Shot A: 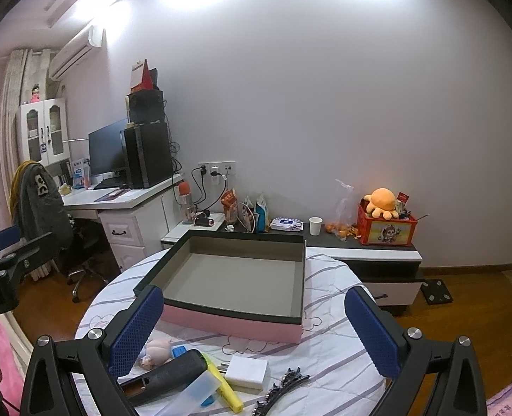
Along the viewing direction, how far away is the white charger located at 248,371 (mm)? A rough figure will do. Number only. 215
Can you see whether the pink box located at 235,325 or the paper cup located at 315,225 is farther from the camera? paper cup
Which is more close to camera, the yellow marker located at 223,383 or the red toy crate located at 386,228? yellow marker
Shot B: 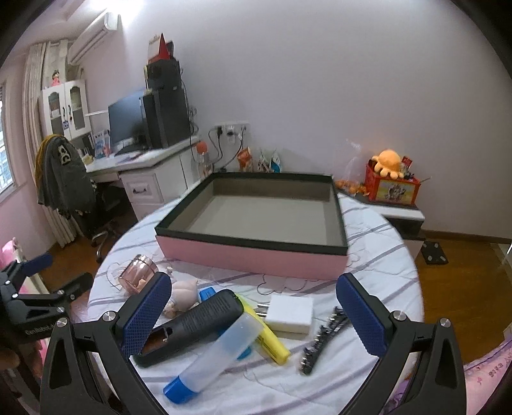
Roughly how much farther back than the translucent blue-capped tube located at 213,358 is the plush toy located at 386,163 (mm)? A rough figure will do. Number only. 735
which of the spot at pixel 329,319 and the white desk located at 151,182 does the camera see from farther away white desk located at 151,182
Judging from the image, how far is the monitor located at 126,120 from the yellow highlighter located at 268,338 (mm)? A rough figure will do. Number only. 1696
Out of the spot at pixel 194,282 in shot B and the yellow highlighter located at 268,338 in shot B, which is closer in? yellow highlighter located at 268,338 in shot B
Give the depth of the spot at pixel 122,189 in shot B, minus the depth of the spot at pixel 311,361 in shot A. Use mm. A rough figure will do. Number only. 1110
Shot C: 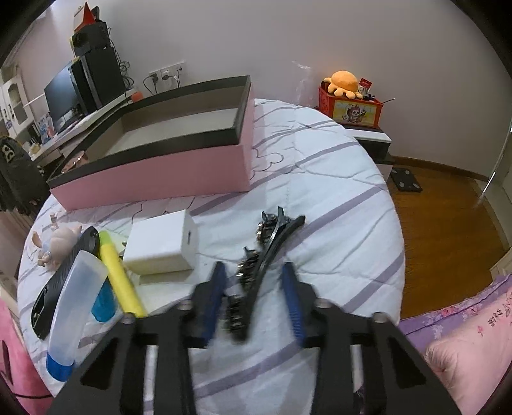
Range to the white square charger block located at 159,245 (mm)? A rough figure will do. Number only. 118
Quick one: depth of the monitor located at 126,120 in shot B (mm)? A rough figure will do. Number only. 1188
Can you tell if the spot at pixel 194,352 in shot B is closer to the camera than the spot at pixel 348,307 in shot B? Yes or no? no
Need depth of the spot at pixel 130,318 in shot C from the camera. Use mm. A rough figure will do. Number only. 65
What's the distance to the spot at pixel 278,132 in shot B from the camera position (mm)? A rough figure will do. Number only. 1160
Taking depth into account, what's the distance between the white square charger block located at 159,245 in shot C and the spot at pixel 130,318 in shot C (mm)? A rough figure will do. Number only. 59
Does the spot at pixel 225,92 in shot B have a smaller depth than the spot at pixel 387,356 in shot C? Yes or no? no
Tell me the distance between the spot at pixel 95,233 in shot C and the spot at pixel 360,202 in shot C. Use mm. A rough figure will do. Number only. 224
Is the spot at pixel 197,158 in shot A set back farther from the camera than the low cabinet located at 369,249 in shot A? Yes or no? yes
